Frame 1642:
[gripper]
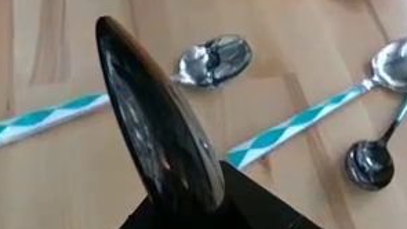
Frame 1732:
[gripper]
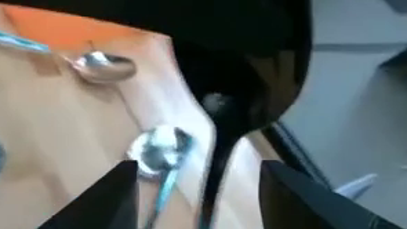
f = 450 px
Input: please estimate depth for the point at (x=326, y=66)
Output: roughly 102.9 in
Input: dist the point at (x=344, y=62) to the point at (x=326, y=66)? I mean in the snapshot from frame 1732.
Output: roughly 7.6 in
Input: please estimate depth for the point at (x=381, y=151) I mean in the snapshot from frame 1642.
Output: roughly 13.0 in
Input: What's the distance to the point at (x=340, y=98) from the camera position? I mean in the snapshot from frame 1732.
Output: roughly 96.2 in
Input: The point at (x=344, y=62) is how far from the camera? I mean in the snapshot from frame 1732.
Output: roughly 107.9 in
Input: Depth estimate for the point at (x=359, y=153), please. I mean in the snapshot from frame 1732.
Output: roughly 85.4 in
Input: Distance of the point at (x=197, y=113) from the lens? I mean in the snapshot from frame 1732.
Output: roughly 17.9 in
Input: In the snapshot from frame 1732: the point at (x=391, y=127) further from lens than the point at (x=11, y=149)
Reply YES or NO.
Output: YES
